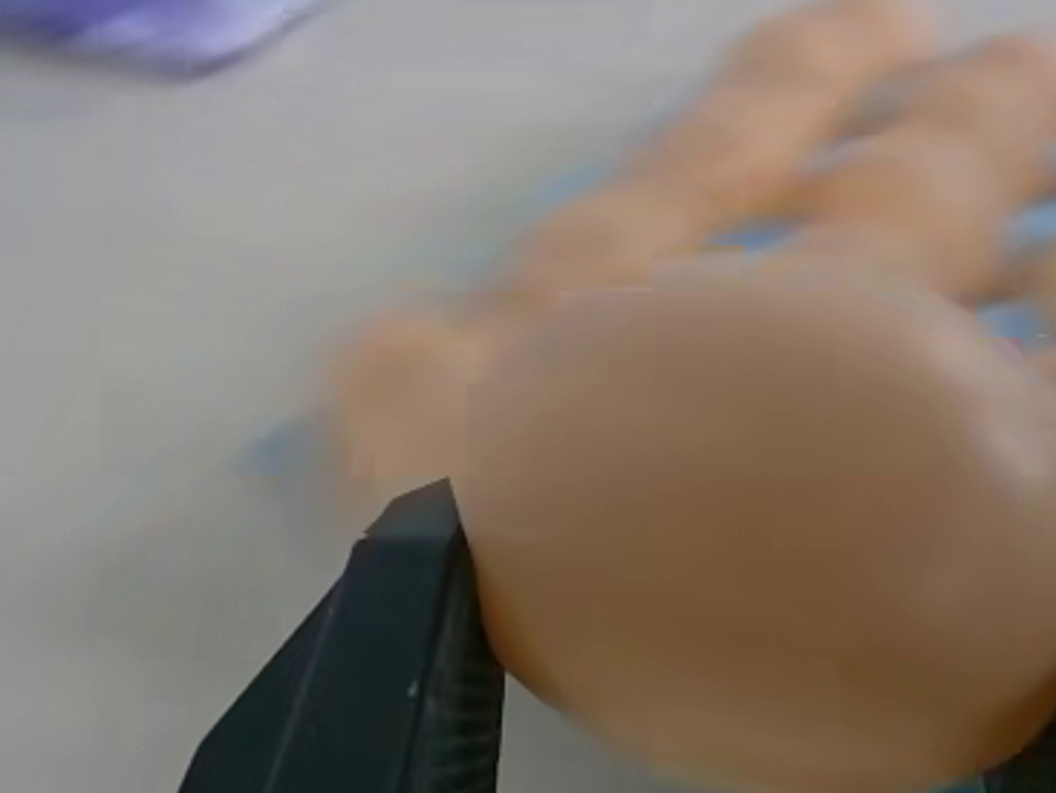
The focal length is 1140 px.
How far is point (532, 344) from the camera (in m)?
0.081
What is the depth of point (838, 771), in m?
0.074
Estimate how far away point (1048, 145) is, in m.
0.286
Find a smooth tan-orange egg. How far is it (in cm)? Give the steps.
Pixel: (783, 514)
Edges: (727, 792), (831, 269)
Size in the image = √((831 − 727)² + (792 − 269)²) = 533 px
Physical size ≈ 3.6 cm
Depth = focal length × physical size ÷ size in the image = 1140 × 3.6 ÷ 533 = 7.7 cm
